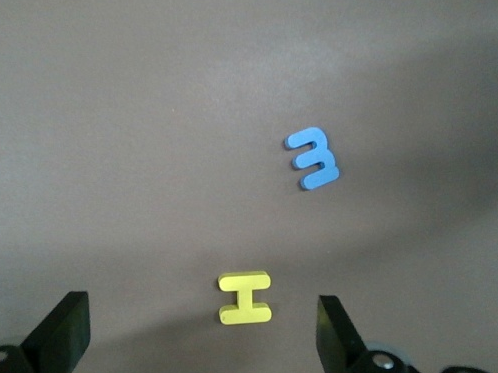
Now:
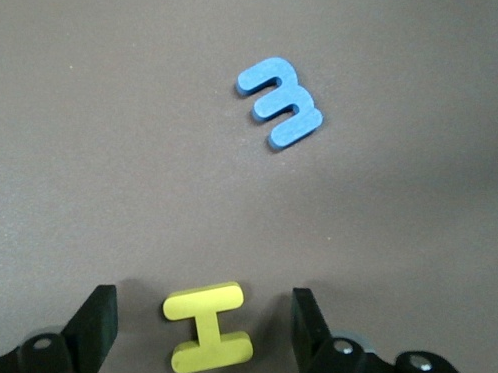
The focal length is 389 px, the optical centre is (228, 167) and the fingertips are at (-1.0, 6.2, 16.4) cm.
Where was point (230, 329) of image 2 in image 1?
[259, 300]
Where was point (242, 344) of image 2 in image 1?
[265, 311]
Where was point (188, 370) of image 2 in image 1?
[231, 322]
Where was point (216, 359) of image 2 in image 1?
[249, 318]
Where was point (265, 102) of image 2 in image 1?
[303, 158]
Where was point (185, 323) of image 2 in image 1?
[231, 293]
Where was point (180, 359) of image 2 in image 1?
[226, 315]
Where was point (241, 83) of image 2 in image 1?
[289, 142]
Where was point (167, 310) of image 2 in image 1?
[221, 285]
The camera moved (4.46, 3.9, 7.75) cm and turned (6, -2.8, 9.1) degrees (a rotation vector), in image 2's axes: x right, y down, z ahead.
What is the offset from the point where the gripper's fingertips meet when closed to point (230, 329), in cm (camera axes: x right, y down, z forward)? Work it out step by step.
Match in image 1: (259, 300)
Lens distortion: small
Without the rotation = (259, 300) rotated by (-6, 2.8, -9.1) degrees = (305, 340)
Shift in x = 305 - 230 = 75 px
Pixels from centre = 305 - 228 = 77 px
Depth = (focal length * move right - pixels from centre * move ahead) / shift = (389 * 4.46 - 77 * 7.75) / 75 = (1734.94 - 596.75) / 75 = 1138.19 / 75 = 15.2 cm
Right of the camera = (x - centre x) * depth / focal length = (230 - 228) * 15.2 / 389 = 0.1 cm
Down from the camera = (y - centre y) * depth / focal length = (329 - 167) * 15.2 / 389 = 6.3 cm
Offset = (right, down, depth) - fingertips = (0.1, 6.3, 15.2) - (-1.0, 6.2, 16.4) = (1.1, 0.1, -1.2) cm
Would closing now pinch that exact spot? yes
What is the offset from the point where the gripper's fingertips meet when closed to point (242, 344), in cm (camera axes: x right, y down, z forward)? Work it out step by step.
Match in image 1: (265, 311)
Lens distortion: small
Without the rotation = (265, 311) rotated by (-6, 2.8, -9.1) degrees = (313, 351)
Shift in x = 313 - 242 = 71 px
Pixels from centre = 313 - 228 = 85 px
Depth = (focal length * move right - pixels from centre * move ahead) / shift = (389 * 4.46 - 85 * 7.75) / 71 = (1734.94 - 658.75) / 71 = 1076.19 / 71 = 15.2 cm
Right of the camera = (x - centre x) * depth / focal length = (242 - 228) * 15.2 / 389 = 0.5 cm
Down from the camera = (y - centre y) * depth / focal length = (344 - 167) * 15.2 / 389 = 6.9 cm
Offset = (right, down, depth) - fingertips = (0.5, 6.9, 15.2) - (-1.0, 6.2, 16.4) = (1.5, 0.7, -1.2) cm
Would closing now pinch that exact spot? yes
